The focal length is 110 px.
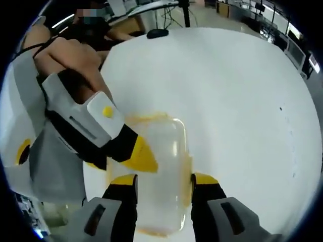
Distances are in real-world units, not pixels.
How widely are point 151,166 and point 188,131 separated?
12.8 cm

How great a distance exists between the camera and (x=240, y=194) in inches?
5.31

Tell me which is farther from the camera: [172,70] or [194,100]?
[172,70]

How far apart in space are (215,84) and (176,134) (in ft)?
0.512

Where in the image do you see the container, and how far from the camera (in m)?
[164,166], 0.189 m

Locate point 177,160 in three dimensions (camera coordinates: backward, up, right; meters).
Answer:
(-0.188, -0.069, 0.028)

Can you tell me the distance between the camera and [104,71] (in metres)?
0.338

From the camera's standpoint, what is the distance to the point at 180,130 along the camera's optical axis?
0.675 ft

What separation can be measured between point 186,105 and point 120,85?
0.200m

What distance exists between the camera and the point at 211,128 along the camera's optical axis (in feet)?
0.640

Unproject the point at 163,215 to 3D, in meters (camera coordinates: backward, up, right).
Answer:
(-0.154, -0.181, 0.002)

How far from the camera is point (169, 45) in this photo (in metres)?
0.313

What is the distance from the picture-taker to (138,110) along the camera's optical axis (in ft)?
0.788

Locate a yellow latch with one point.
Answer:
(188, 174)

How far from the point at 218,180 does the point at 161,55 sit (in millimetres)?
371

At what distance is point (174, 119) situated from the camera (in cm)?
21.6

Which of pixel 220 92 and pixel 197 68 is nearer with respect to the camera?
pixel 220 92

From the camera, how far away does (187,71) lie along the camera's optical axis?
25.3cm

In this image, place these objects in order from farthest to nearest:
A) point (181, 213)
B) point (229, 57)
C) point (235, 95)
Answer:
point (229, 57), point (235, 95), point (181, 213)
